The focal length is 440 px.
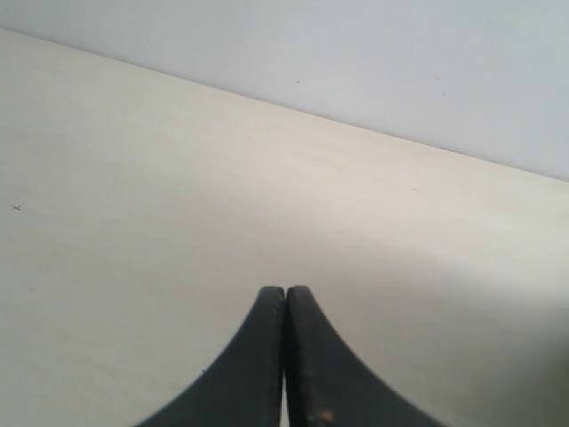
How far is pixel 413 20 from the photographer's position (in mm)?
575

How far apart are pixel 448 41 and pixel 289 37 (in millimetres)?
215

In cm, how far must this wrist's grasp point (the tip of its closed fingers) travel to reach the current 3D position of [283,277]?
26.6

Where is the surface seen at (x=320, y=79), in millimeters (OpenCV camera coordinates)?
(55, -172, 652)

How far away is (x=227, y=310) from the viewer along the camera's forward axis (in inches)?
13.53

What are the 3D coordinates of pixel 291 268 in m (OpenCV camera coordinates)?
(0.007, 0.065, 0.394)

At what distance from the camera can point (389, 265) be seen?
1.380 ft

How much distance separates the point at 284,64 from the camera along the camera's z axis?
0.654 m

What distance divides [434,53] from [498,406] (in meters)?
0.439

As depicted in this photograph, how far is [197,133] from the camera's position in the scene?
0.565m

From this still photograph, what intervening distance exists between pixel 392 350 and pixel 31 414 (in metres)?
0.246

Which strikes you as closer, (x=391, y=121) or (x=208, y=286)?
(x=208, y=286)

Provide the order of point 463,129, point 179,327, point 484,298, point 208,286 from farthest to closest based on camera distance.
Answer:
point 463,129 → point 484,298 → point 208,286 → point 179,327

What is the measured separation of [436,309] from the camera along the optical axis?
38.4cm

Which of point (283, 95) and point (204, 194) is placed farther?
point (283, 95)

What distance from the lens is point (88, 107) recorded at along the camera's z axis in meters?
0.572

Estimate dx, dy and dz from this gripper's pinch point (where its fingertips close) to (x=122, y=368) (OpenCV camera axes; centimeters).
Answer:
(-10.6, 8.2, 17.2)

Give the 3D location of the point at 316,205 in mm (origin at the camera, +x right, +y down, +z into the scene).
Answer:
(37, 11, 482)

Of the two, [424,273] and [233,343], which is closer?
[233,343]

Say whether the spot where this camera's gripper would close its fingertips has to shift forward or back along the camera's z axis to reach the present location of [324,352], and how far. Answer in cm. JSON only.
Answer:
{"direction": "back", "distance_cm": 3.7}

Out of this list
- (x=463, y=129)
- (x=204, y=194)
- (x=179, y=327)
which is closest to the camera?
(x=179, y=327)

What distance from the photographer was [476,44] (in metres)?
0.570

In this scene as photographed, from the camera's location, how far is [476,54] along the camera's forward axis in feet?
1.893

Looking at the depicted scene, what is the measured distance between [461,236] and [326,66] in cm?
31.0

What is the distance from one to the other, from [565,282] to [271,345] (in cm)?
46.6

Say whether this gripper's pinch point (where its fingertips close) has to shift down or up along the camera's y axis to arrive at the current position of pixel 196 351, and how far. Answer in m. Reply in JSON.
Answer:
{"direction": "down", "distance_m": 0.078}

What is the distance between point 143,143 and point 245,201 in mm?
156
